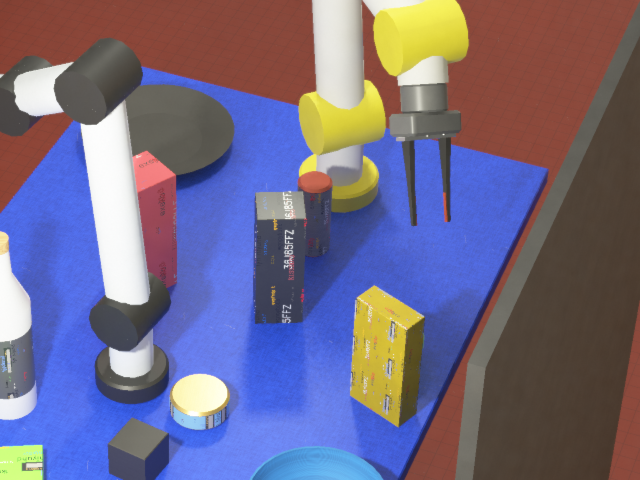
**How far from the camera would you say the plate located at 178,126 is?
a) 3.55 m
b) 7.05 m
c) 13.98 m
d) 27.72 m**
a

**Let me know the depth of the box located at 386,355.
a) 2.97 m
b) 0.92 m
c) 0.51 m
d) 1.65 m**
a

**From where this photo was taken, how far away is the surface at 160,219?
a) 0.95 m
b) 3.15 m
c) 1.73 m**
b

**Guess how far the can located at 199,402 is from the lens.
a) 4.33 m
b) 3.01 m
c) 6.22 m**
b

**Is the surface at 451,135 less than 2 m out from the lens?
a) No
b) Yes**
a

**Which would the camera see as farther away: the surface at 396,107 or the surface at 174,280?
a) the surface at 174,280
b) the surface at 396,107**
b

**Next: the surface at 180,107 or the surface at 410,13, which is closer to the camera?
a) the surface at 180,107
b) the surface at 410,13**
b

